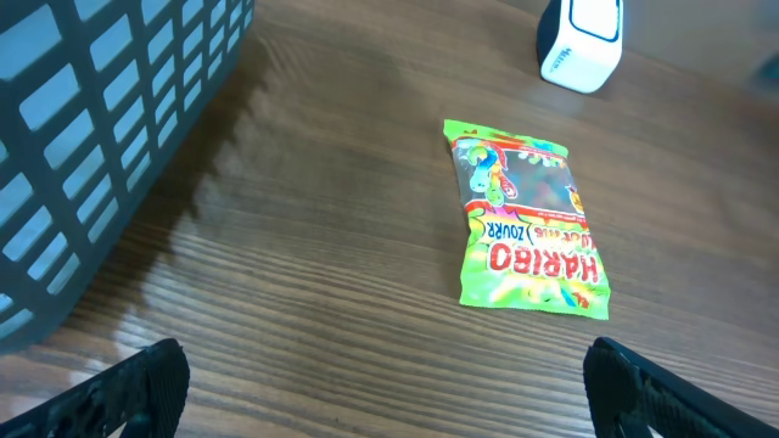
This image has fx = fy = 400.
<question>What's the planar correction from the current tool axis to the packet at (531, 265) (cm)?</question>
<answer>right: 11.3, then down: 10.0</answer>
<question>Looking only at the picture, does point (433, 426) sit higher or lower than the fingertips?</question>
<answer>lower</answer>
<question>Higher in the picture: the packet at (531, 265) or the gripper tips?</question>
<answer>the packet at (531, 265)</answer>
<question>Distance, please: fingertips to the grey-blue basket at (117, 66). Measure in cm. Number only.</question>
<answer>17.5</answer>
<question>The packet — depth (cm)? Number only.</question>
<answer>31.7</answer>
